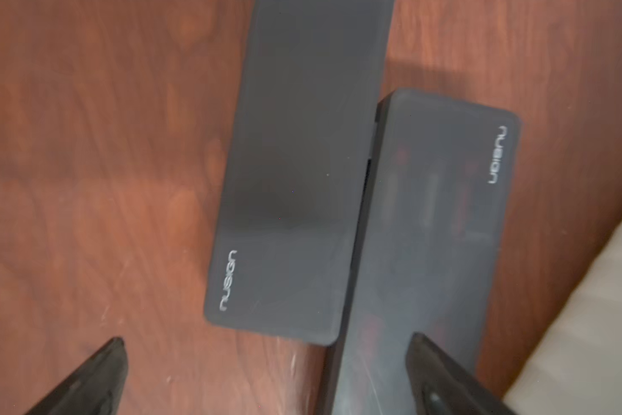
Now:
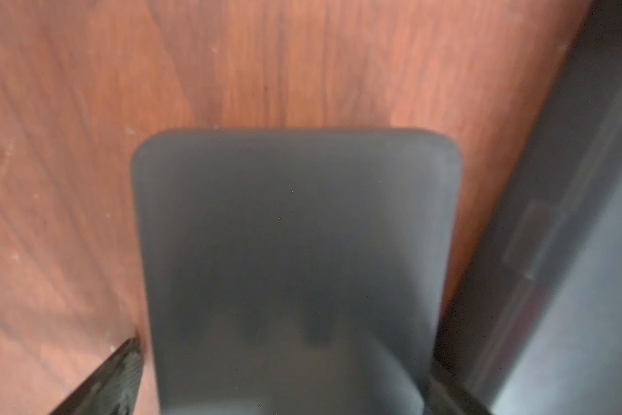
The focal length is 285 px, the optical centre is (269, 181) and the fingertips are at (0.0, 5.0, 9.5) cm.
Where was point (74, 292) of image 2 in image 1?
[149, 342]
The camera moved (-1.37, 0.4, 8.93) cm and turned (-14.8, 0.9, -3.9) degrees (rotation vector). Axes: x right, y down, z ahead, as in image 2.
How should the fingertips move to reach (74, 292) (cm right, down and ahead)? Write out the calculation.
Match in image 1: (149, 342)
Lens distortion: small
Corrected for the turn = (149, 342) rotated by (14.8, -0.9, 3.9) degrees = (148, 249)
Shift in x = 148 - 74 = 74 px
Pixels from centre = 148 - 269 = -121 px
Depth = (focal length · move right - pixels from centre · move ahead) / shift = (285 · (-1.37) - (-121) · 8.93) / 74 = (-390.45 - (-1080.53)) / 74 = 690.08 / 74 = 9.3 cm
Right of the camera ≈ -6.4 cm
Down from the camera ≈ 3.4 cm
From the fingertips = (right, down, depth) - fingertips = (-6.4, 3.4, 9.3) - (0.0, 5.0, 9.5) = (-6.4, -1.6, -0.2) cm
Between the fingers? no
